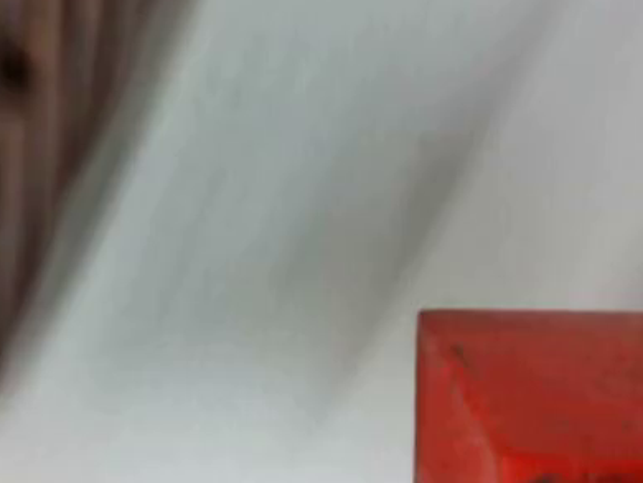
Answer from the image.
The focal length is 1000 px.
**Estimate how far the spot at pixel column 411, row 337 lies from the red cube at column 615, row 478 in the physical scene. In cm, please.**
about 7.9 centimetres

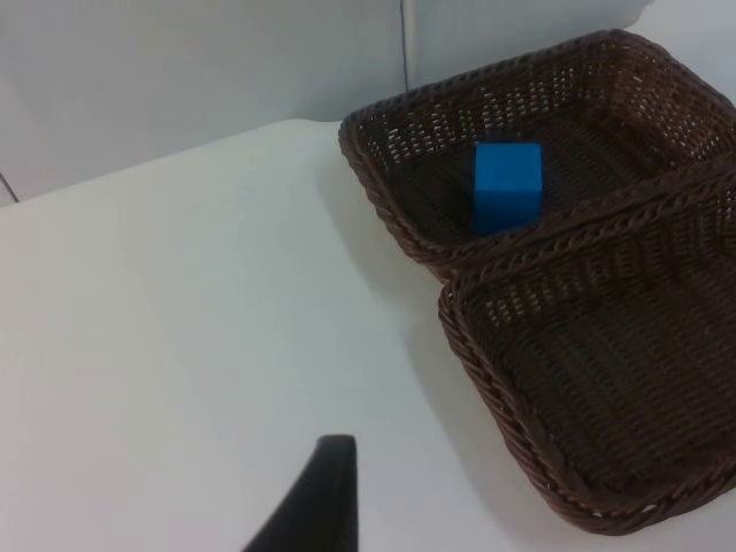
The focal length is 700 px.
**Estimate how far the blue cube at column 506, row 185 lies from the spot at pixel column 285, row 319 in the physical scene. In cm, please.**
about 19.6 centimetres

